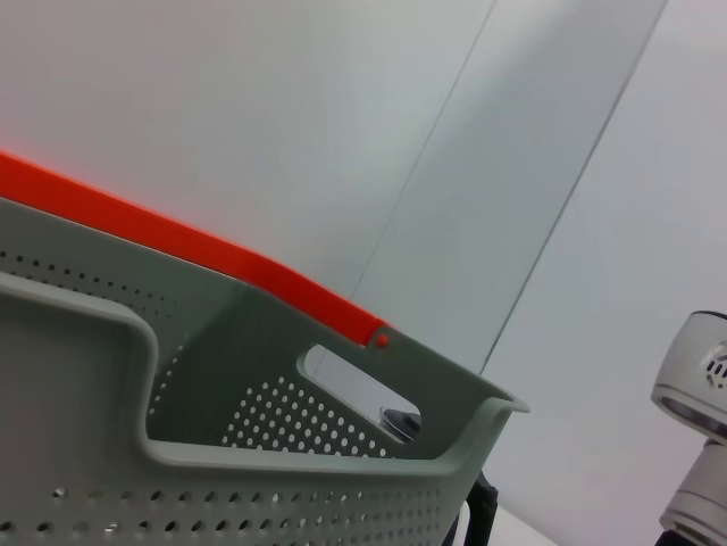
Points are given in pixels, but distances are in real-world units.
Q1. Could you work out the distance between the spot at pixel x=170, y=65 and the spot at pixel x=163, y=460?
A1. 311 millimeters

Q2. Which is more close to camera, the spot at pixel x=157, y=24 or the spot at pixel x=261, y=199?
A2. the spot at pixel x=157, y=24

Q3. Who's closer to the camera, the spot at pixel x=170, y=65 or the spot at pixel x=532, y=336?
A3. the spot at pixel x=170, y=65

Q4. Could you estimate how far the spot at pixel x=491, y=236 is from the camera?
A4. 826 millimeters

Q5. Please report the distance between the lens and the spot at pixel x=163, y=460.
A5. 192 millimeters

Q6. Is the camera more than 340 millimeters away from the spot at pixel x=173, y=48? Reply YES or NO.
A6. YES

